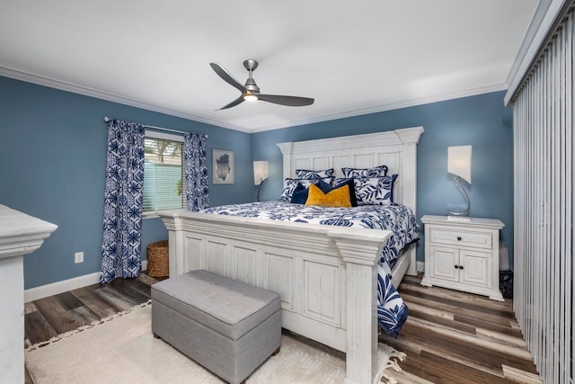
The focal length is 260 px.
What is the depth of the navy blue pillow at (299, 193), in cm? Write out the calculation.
Edge pixels: (301, 183), (295, 203)
True size: about 28.5 cm
Size in the image = sqrt((301 - 295)^2 + (203 - 183)^2) = 21 px
Depth = focal length * true size / size in the image = 260 * 28.5 / 21 = 352.9 cm
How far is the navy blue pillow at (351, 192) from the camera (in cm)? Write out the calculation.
Edge pixels: (348, 178), (353, 207)
True size: about 35.6 cm
Size in the image = sqrt((353 - 348)^2 + (207 - 178)^2) = 29 px
Depth = focal length * true size / size in the image = 260 * 35.6 / 29 = 319.2 cm
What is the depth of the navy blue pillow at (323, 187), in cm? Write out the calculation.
Edge pixels: (316, 179), (330, 191)
True size: about 23.0 cm
Size in the image = sqrt((330 - 316)^2 + (191 - 179)^2) = 18 px
Depth = focal length * true size / size in the image = 260 * 23.0 / 18 = 332.2 cm
